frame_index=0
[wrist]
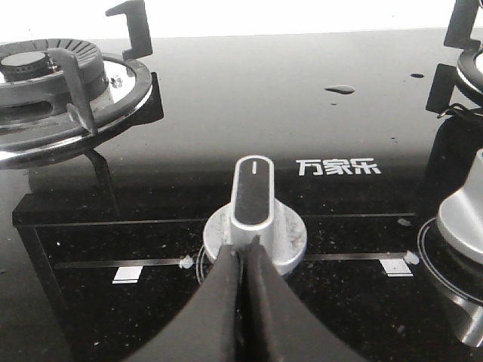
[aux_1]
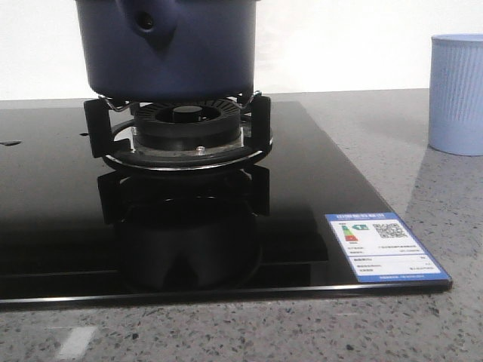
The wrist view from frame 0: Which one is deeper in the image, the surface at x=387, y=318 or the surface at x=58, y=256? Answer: surface at x=58, y=256
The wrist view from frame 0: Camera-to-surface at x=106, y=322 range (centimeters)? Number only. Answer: 14.5
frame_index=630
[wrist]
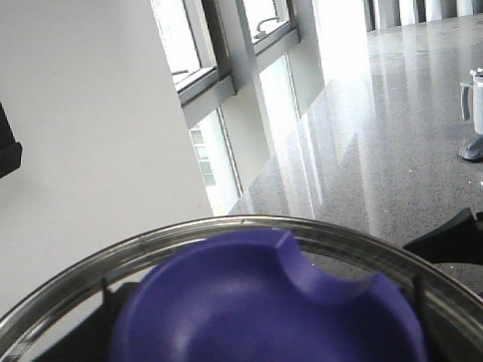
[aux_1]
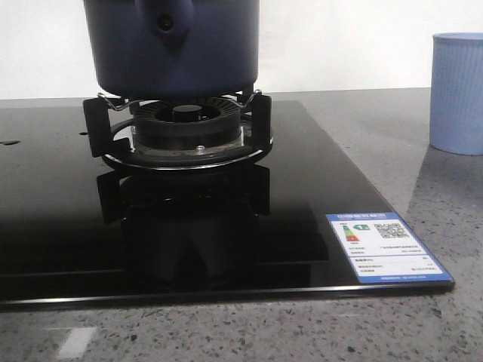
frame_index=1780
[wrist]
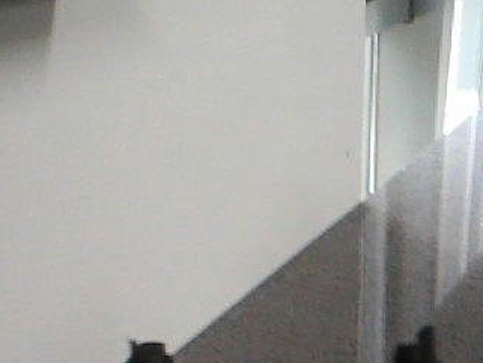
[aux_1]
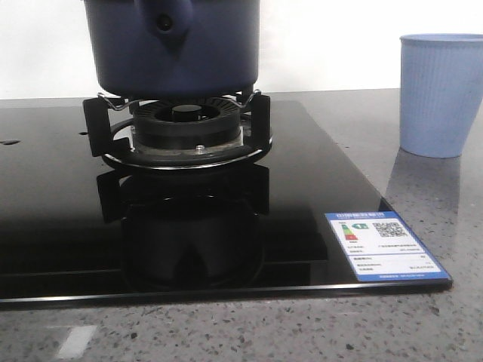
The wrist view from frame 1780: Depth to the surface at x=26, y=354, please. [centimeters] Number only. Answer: 44.9
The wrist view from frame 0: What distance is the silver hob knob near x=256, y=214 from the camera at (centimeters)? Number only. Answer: 13.1
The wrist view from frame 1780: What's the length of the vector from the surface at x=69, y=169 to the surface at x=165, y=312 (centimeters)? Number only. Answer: 16.1
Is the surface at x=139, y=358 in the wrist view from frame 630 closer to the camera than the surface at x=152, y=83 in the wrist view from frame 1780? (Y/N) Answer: Y.
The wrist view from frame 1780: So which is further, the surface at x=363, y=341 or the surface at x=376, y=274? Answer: surface at x=376, y=274
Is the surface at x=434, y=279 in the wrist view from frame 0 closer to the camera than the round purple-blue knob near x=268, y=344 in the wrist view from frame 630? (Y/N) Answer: N.
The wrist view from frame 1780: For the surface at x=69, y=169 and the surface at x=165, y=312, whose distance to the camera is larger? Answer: surface at x=165, y=312
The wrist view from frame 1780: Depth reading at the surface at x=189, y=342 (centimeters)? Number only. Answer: 59.7
